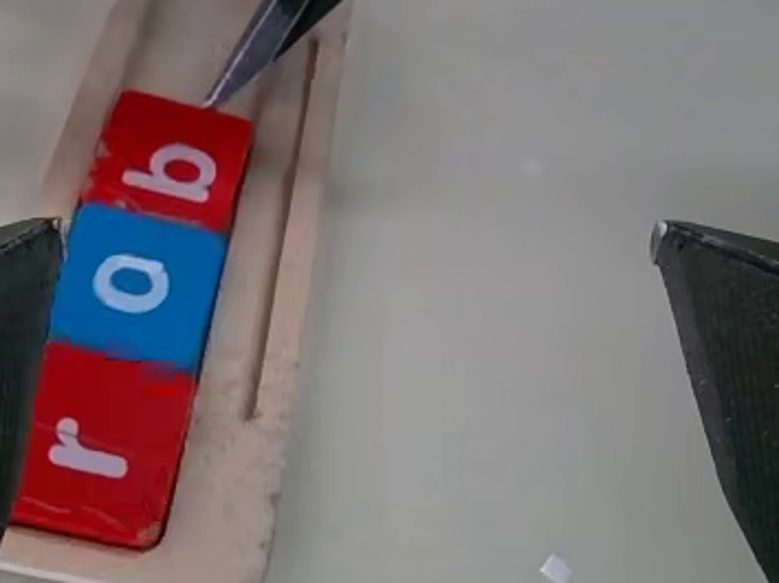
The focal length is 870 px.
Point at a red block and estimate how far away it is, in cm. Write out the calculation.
Position in the image: (108, 416)
Edge pixels: (84, 538), (123, 362)
Apparent size = √((123 − 84)² + (538 − 362)²) = 180 px
Physical size ≈ 3.1 cm
Depth = focal length × physical size ÷ apparent size = 870 × 3.1 ÷ 180 = 15.0 cm
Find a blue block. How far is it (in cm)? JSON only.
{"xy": [137, 284], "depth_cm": 16.9}
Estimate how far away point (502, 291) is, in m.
0.191
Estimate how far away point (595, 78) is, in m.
0.235
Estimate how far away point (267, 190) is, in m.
0.192
